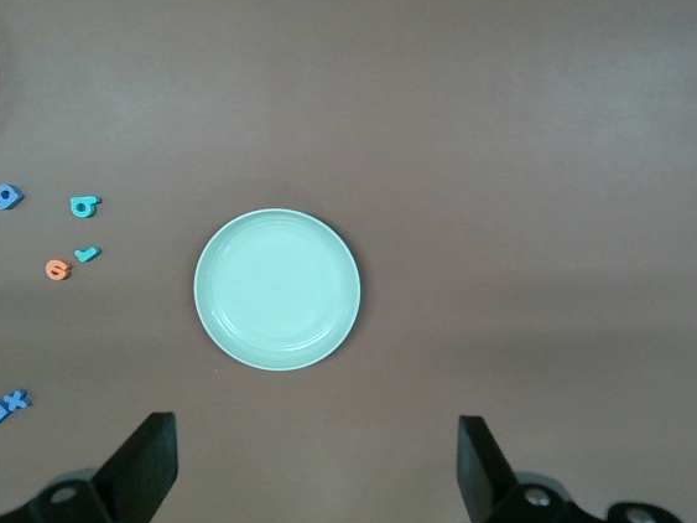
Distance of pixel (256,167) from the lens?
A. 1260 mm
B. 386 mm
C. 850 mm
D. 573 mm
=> D
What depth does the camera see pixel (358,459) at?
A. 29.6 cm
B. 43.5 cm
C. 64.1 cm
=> C
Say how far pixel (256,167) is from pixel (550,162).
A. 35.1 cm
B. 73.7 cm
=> A
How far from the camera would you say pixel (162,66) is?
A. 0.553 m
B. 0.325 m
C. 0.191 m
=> A
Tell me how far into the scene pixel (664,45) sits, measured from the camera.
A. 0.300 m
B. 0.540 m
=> B
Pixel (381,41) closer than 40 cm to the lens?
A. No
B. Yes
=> A
